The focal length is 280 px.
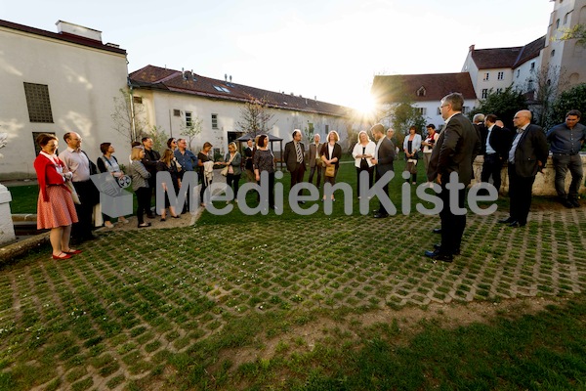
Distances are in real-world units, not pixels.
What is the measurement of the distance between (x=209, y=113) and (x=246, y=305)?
27.9m

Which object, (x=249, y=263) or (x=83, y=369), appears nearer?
(x=83, y=369)

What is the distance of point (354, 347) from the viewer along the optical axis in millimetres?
2449

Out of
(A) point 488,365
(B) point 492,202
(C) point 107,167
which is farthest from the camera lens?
(B) point 492,202

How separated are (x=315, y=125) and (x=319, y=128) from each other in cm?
105

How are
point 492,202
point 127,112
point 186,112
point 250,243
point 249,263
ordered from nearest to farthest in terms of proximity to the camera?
point 249,263 → point 250,243 → point 492,202 → point 127,112 → point 186,112

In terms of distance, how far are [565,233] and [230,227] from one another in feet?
21.6

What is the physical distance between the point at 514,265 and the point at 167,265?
5.12 metres

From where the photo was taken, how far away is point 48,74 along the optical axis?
62.5 ft

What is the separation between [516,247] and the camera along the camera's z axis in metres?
4.52

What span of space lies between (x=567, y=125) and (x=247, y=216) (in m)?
7.97

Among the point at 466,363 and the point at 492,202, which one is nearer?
the point at 466,363

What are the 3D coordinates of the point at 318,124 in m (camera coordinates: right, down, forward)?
(4.12, -11.28, 44.00)

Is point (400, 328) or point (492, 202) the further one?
point (492, 202)

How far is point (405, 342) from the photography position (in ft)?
8.11

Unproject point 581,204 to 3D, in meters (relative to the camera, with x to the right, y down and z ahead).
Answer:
(7.22, 0.23, 6.91)

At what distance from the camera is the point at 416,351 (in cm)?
235

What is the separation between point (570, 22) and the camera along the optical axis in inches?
1246

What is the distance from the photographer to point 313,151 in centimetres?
1017

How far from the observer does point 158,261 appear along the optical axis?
4523 millimetres

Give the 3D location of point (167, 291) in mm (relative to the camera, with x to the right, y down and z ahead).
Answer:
(-1600, 1226, 3521)

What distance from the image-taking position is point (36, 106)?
18828 mm

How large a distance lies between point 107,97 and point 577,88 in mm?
36275
